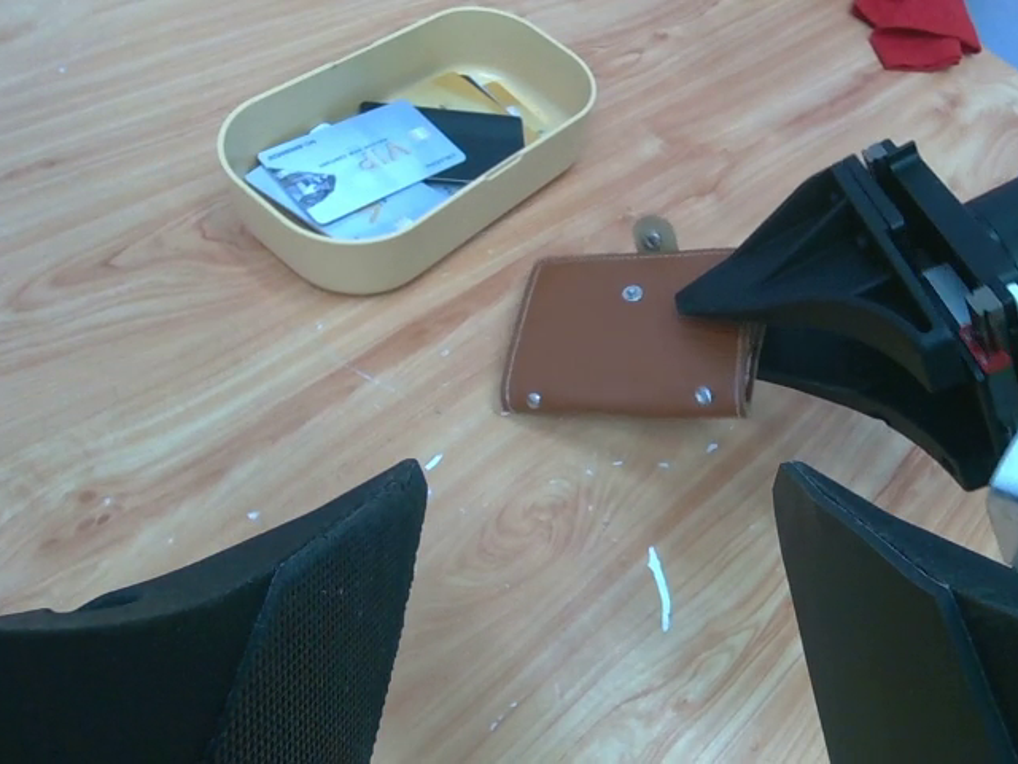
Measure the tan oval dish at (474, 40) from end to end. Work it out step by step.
True size ≈ 19.5 cm
Endpoints: (247, 228), (589, 71)
Size in pixels = sqrt((589 - 247)^2 + (228 - 71)^2) = 376 px
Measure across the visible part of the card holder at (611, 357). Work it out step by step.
True size ≈ 11.0 cm
Endpoints: (514, 334), (761, 334)
Size in pixels = 761 - 514 = 247 px
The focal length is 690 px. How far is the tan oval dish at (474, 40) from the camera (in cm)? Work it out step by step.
Distance from the camera = focal length * true size / size in pixels = 690 * 19.5 / 376 = 35.8 cm
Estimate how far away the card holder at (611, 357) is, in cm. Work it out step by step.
Distance from the camera = focal length * true size / size in pixels = 690 * 11.0 / 247 = 30.7 cm
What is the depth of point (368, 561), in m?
0.12
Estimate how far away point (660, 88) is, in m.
0.45
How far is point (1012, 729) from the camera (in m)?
0.06
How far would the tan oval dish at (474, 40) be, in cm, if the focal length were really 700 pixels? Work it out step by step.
Distance from the camera = focal length * true size / size in pixels = 700 * 19.5 / 376 = 36.3 cm
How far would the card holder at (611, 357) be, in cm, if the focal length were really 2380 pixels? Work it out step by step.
Distance from the camera = focal length * true size / size in pixels = 2380 * 11.0 / 247 = 106.0 cm
